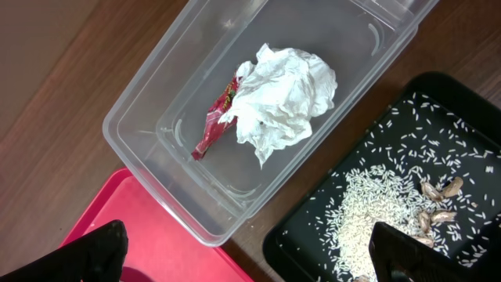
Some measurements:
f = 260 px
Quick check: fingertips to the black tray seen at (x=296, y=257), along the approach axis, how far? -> ~15.3 cm
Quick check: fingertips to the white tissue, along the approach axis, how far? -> ~21.8 cm
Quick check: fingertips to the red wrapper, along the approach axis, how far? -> ~23.3 cm
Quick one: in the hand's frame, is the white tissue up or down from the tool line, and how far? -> up by 0.2 cm
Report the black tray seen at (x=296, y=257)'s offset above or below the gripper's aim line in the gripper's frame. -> down by 19.0 cm
